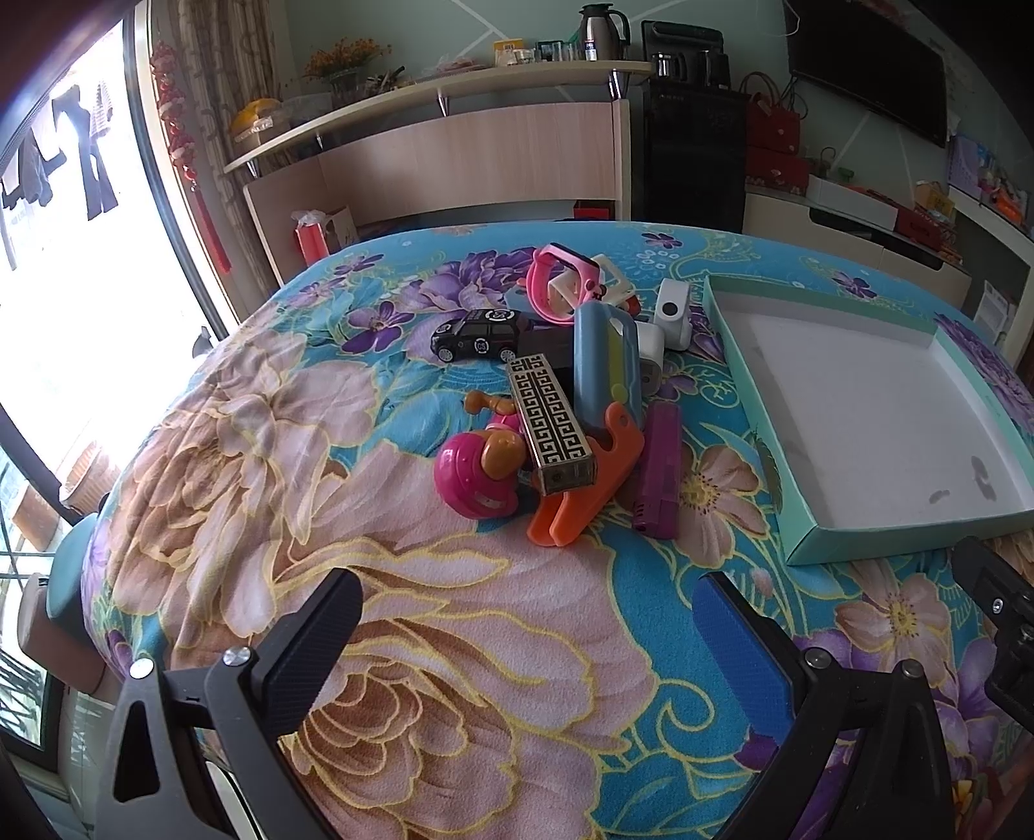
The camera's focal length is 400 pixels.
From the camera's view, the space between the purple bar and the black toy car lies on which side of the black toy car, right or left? right
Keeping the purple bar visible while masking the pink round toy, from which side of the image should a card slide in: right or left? left
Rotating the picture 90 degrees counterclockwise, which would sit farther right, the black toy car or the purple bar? the purple bar
